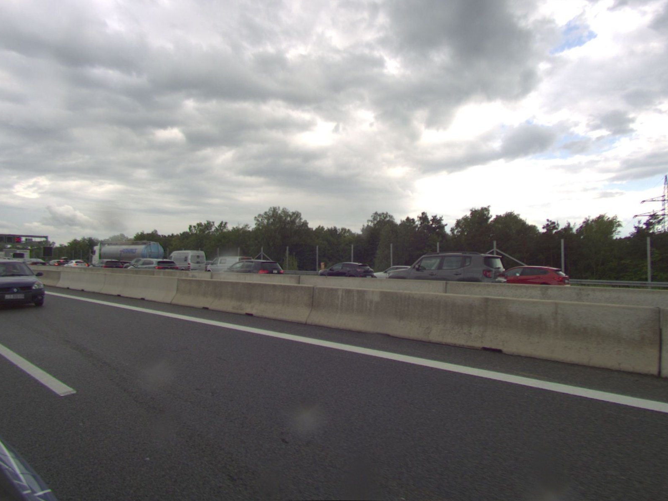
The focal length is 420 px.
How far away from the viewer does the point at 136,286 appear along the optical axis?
49.2 ft

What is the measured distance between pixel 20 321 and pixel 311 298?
698cm

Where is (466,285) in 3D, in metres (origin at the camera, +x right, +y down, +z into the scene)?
(3.58, 0.91, 11.18)

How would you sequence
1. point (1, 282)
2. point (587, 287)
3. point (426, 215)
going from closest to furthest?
point (587, 287)
point (1, 282)
point (426, 215)

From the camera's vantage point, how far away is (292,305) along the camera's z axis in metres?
9.34

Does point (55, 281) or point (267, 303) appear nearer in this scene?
point (267, 303)

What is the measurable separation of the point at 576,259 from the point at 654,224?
997 centimetres

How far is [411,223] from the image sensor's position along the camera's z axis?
245 feet

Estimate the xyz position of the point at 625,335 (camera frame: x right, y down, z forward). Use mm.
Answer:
(3715, 1056, 5259)

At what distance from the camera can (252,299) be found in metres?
10.3

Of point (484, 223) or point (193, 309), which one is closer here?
point (193, 309)

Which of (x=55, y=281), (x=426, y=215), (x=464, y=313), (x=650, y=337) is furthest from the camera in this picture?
(x=426, y=215)

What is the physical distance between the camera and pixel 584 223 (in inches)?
2417

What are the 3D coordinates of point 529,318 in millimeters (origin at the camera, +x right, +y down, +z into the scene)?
(2845, 965, 6025)

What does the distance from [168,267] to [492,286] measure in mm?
22309

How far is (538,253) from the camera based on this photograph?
64.7m

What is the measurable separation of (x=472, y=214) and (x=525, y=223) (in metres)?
9.28

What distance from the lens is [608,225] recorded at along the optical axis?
5788 centimetres

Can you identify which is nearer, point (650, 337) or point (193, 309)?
point (650, 337)

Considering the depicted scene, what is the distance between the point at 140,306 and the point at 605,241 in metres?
63.8

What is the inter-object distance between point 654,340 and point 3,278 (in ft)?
58.9

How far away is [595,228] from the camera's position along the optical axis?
60708 millimetres

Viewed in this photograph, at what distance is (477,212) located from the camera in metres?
74.7
